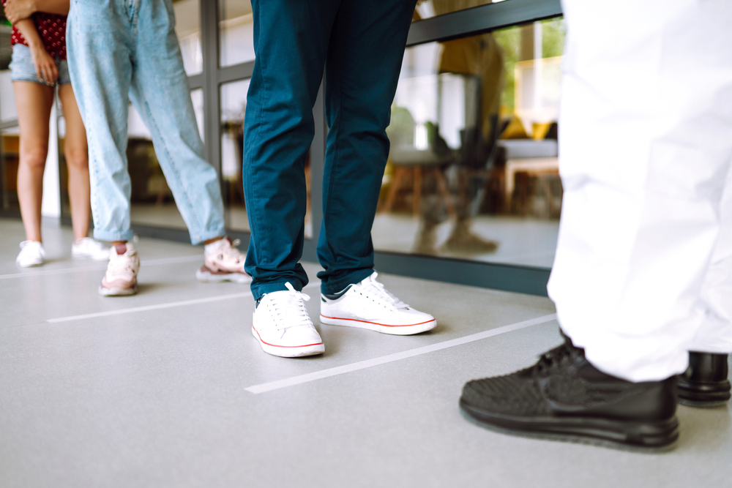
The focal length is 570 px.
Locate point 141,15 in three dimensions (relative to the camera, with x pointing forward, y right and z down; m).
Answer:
(1.72, -0.68, -0.69)

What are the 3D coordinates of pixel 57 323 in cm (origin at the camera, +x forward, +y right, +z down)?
(133, -73, 19)

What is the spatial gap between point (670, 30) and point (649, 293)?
28 cm

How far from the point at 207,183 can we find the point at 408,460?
1.39m

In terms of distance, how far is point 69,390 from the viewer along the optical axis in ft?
2.91

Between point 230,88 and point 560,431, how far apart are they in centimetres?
247

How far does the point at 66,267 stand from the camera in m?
2.21

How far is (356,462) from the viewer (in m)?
0.65

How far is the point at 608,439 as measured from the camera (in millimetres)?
680

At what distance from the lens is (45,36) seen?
6.83ft

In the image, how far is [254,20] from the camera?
41.9 inches

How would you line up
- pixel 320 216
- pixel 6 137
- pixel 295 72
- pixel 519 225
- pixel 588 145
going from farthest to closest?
pixel 6 137 → pixel 519 225 → pixel 320 216 → pixel 295 72 → pixel 588 145

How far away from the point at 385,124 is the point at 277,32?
1.08 ft

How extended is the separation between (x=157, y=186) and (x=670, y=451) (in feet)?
13.1

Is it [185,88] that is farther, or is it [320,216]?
[320,216]

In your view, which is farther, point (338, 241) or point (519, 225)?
point (519, 225)

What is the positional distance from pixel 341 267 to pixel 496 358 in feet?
1.31

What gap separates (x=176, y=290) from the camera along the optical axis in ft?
5.76

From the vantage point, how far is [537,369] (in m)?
0.75

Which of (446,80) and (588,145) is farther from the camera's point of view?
(446,80)

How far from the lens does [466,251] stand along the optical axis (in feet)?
8.48

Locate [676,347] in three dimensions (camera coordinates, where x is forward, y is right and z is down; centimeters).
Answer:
(63, 35, 12)

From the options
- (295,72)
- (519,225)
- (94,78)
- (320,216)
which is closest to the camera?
(295,72)
